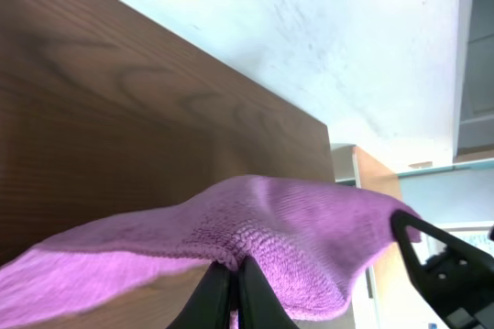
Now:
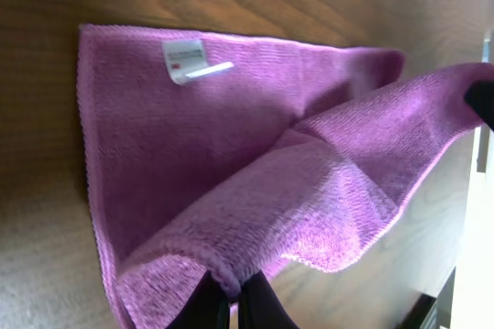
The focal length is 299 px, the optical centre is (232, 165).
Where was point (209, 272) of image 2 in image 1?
on the gripper
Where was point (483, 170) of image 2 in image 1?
[373, 295]
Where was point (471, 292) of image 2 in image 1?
out of view
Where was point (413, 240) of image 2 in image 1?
out of view
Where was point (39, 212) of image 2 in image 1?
out of view
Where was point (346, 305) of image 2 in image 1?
out of view
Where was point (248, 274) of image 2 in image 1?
on the gripper
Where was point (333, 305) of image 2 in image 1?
out of view
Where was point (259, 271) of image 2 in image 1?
on the gripper
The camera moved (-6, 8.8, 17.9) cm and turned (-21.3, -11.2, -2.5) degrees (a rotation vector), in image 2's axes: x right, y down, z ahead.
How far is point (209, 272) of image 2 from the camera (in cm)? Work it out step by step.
In image 1: it moves with the camera, so can't triangulate
Depth by eye ≈ 7.8 cm
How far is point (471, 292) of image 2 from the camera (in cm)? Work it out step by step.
In image 1: out of view, so can't triangulate
Depth by eye ≈ 298.2 cm
